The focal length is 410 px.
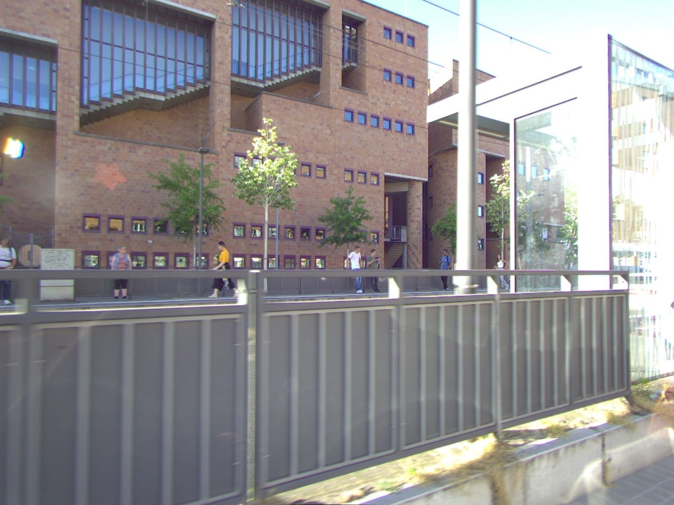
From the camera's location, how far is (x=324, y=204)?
26.8 meters

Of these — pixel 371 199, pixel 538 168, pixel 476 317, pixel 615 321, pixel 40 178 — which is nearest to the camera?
pixel 615 321

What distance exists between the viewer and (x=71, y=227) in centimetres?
2230

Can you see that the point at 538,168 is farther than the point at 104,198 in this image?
Yes

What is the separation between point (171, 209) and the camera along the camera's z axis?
21787 millimetres

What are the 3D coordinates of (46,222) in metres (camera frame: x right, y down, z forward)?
(-17.51, -1.75, 24.73)

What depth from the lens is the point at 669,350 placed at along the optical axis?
12.4ft

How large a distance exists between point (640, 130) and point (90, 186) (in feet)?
83.2

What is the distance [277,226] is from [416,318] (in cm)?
1967

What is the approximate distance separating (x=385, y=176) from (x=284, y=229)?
962 cm

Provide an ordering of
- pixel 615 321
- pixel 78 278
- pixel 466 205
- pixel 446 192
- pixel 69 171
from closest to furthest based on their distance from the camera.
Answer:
pixel 466 205, pixel 615 321, pixel 78 278, pixel 69 171, pixel 446 192

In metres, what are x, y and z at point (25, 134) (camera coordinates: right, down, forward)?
(-18.42, -6.74, 24.27)

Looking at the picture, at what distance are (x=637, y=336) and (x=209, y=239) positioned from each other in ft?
82.1

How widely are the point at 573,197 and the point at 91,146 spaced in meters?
25.5

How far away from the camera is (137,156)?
24.1m

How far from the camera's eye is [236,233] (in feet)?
88.4

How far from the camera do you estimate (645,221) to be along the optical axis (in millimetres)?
3559

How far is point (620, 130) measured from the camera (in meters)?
3.31

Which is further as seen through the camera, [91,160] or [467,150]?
[91,160]

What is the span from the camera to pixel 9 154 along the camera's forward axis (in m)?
23.8

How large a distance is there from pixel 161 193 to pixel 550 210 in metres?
45.2

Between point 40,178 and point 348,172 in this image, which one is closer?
point 40,178

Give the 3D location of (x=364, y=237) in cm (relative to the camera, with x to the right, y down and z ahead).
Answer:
(184, -95, 2778)
